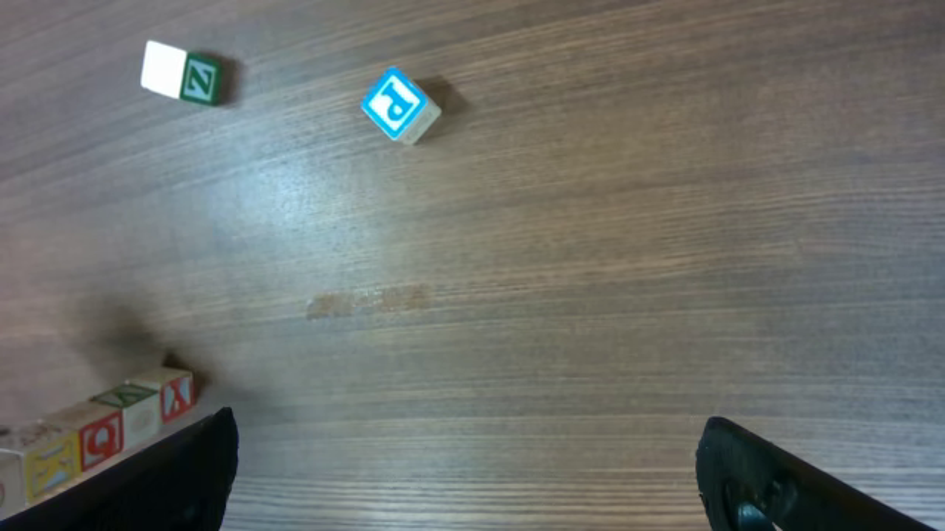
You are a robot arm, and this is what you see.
Fingers closer to the blue-framed cube at (402, 109) or the wooden letter cube at (169, 381)? -> the blue-framed cube
